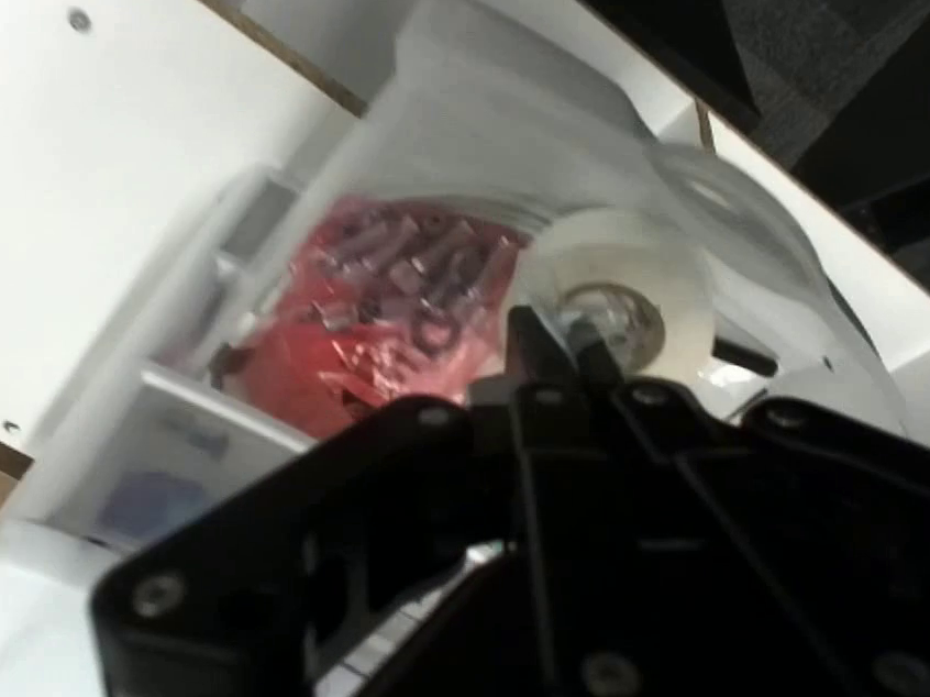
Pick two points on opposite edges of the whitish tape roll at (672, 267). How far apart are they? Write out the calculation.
True size ≈ 5.0 cm
Edge pixels: (536, 237), (713, 336)
Size in the image = √((713 − 536)² + (336 − 237)²) = 203 px
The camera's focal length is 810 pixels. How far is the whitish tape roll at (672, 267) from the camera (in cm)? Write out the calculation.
Depth = focal length × true size / size in the image = 810 × 5.0 / 203 = 20.0 cm
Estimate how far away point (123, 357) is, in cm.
22.1
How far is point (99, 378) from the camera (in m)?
0.218
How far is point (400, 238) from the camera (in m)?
0.217
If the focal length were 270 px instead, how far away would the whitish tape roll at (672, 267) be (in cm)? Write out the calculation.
Depth = focal length × true size / size in the image = 270 × 5.0 / 203 = 6.7 cm
